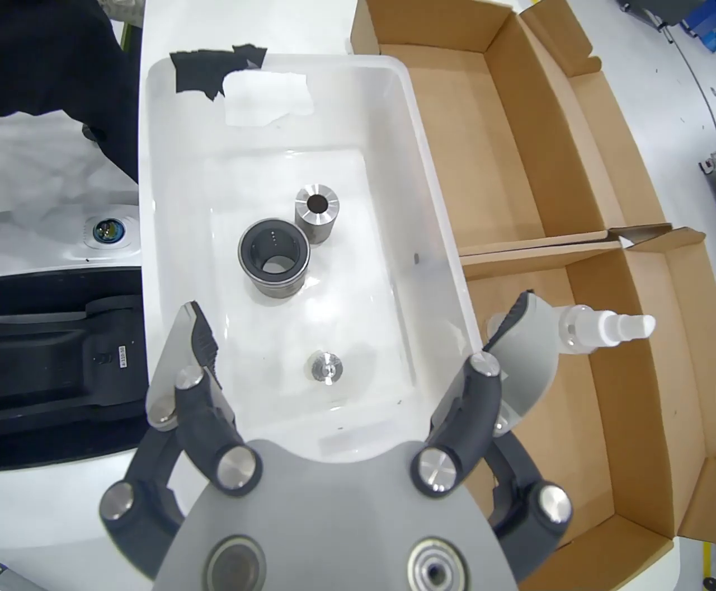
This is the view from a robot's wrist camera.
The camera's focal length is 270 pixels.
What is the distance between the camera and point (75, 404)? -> About 45.8 cm
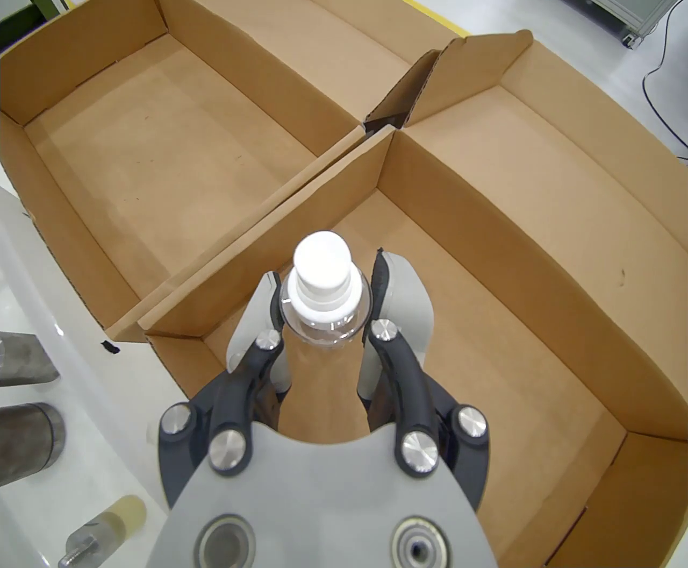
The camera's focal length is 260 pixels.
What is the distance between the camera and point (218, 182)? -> About 23.7 cm
